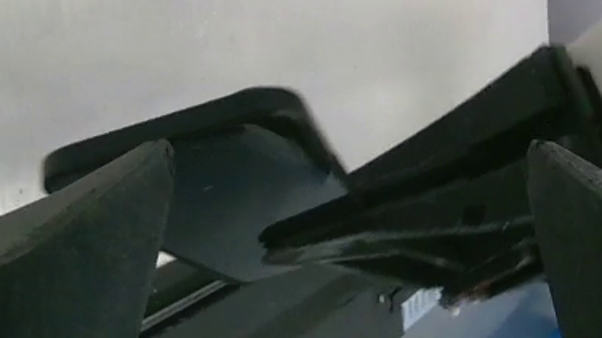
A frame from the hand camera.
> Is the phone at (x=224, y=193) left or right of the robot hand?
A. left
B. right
A
